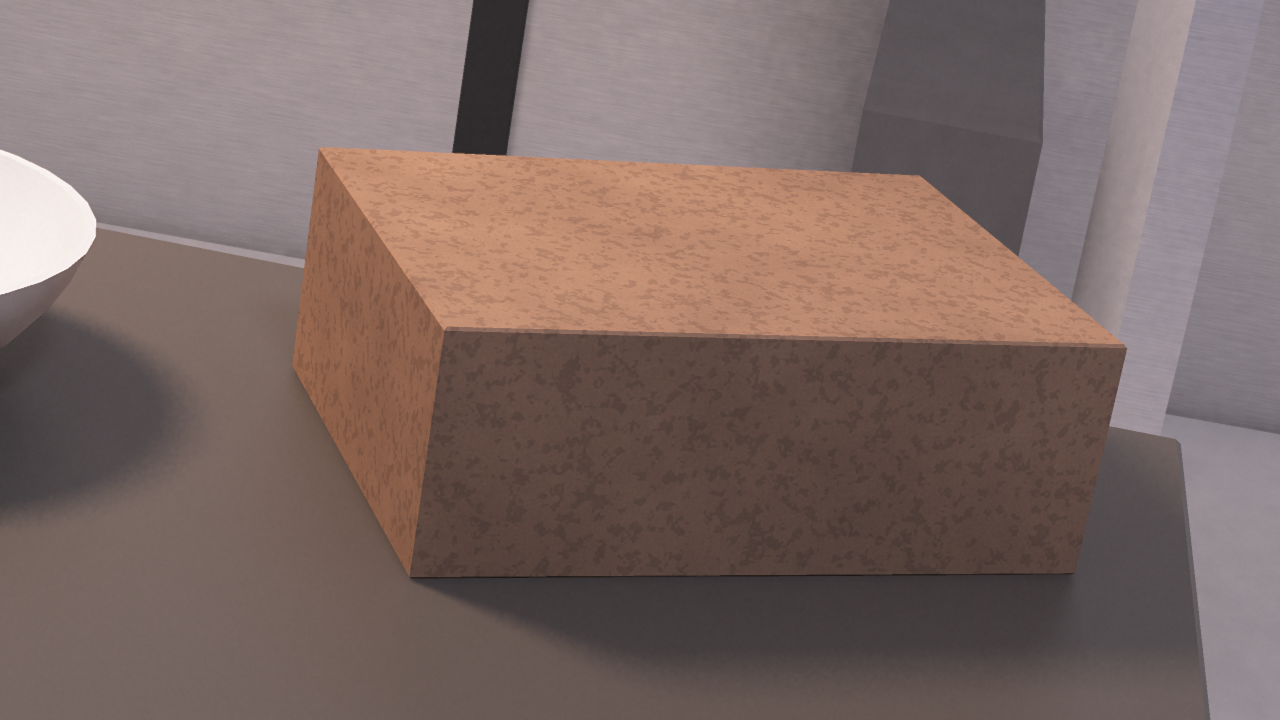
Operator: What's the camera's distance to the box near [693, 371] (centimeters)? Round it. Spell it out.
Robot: Seventy-three centimetres.
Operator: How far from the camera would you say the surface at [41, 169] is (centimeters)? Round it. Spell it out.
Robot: Eighty-four centimetres.
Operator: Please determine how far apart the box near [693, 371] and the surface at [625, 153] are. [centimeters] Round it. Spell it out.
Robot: Two hundred twenty-five centimetres.
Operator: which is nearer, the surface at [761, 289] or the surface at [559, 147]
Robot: The surface at [761, 289].
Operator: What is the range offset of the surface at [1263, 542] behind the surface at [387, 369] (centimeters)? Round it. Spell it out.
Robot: One hundred ninety-eight centimetres.
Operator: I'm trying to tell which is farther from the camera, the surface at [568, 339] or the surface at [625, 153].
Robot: The surface at [625, 153].
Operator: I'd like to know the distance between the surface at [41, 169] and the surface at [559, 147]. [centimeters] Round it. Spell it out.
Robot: Two hundred fourteen centimetres.
